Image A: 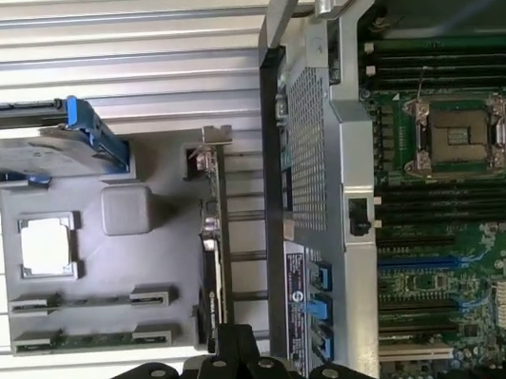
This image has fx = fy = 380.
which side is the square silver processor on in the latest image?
left
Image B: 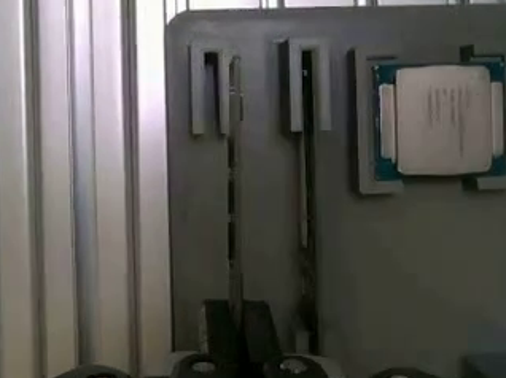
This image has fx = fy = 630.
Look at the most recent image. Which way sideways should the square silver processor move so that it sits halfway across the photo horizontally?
left
